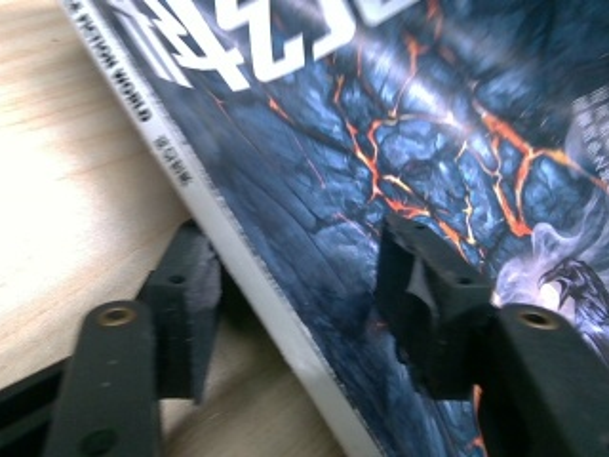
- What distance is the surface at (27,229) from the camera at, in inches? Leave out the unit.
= 3.7
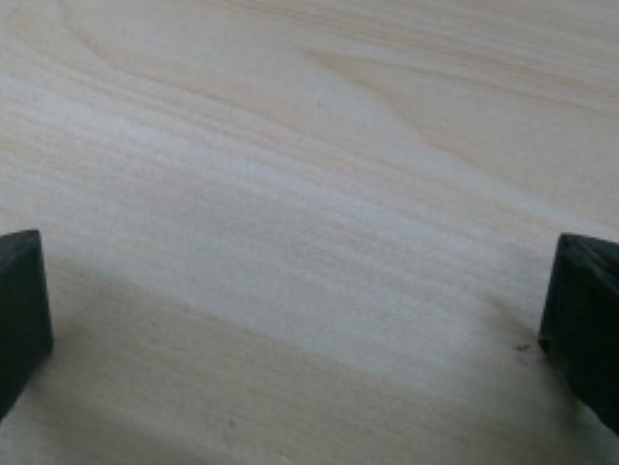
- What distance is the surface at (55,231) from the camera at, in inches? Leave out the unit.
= 4.1
